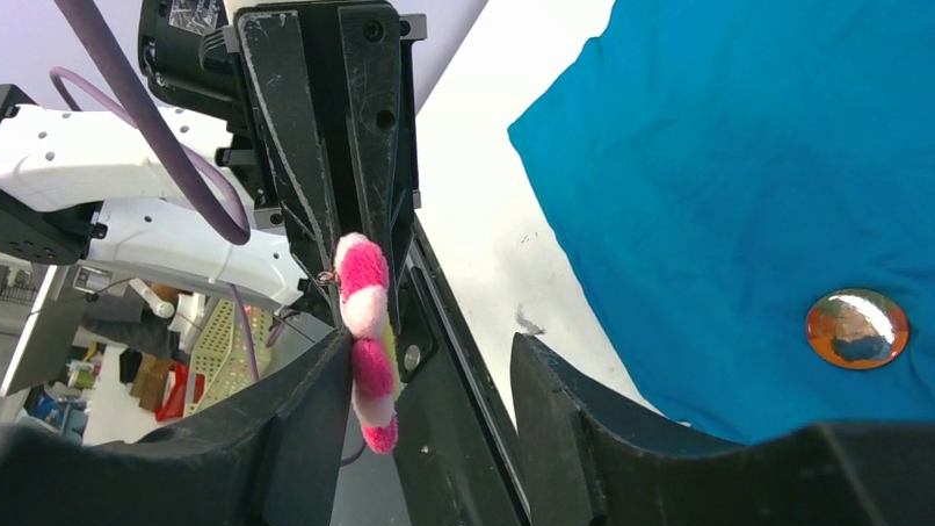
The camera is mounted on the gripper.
| gripper tip distance to the round orange pin | 25.4 cm. |
| the garment at x=726, y=139 L/R | Right. |
